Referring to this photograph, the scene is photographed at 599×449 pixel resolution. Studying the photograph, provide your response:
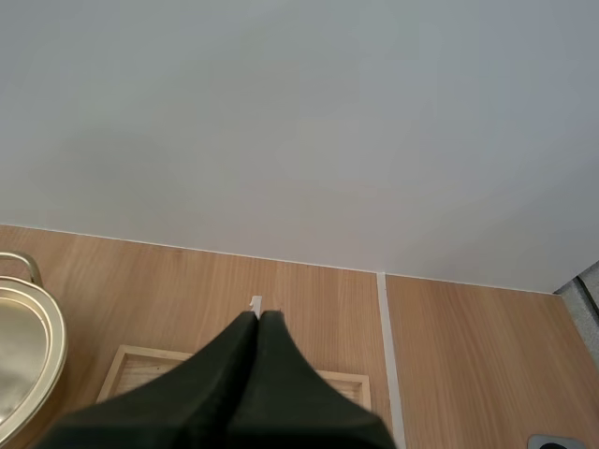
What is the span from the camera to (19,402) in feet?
0.925

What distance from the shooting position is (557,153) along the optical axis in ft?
1.078

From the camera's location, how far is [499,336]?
1.510 ft

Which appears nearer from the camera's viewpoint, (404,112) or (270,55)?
(270,55)

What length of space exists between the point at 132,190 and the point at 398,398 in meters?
0.371

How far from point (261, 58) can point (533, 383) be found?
18.19 inches

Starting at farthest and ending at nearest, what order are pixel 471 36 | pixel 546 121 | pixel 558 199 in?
pixel 558 199, pixel 546 121, pixel 471 36

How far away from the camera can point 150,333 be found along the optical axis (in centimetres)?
40.3

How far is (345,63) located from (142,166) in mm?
230

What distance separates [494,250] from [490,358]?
0.434 feet

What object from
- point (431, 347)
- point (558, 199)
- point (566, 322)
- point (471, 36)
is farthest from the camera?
point (566, 322)

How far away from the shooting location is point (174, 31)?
0.264 metres

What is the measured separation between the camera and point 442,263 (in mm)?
476

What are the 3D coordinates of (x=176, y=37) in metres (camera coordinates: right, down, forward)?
(-0.093, -0.142, 0.268)

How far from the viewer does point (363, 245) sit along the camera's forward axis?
1.493 feet

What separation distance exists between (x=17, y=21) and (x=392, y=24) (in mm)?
274

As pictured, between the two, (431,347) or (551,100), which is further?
(431,347)

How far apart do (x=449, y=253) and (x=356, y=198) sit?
0.159 metres

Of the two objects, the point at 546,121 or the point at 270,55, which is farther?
the point at 546,121

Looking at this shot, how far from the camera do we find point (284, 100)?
0.303 m

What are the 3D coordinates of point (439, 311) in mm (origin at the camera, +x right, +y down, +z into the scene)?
(180, 109, 472)

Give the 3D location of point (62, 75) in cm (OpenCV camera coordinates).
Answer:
(-19.8, -12.7, 29.7)

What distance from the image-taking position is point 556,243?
0.431 meters
